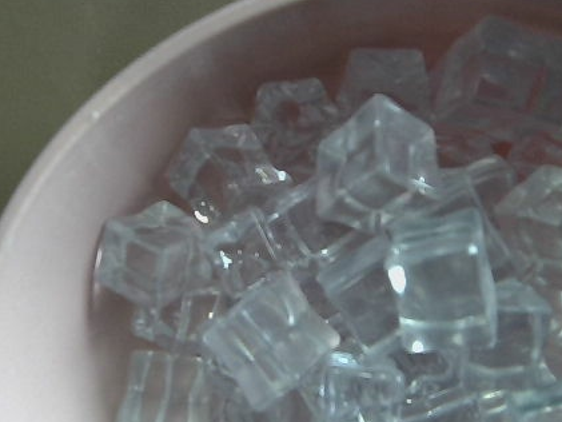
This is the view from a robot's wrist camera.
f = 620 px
Question: Work out how far the point at (204, 131) is from the camera's viewpoint. Answer in millimeters.
Answer: 166mm

Question: distance from camera to the point at (227, 99) (millimeters)?
Answer: 161mm

Question: Let me know the depth of the point at (317, 66). Answer in millimeters.
Answer: 161mm

Question: From this vantage point, how far off is the point at (430, 361) (millimeters)?
Answer: 157mm

Question: Can you tell how far the point at (23, 375) is from the camera (millimeters)?
Answer: 150mm

Question: How far from the camera would you say the point at (220, 230) is (millimeters)?
Answer: 164mm

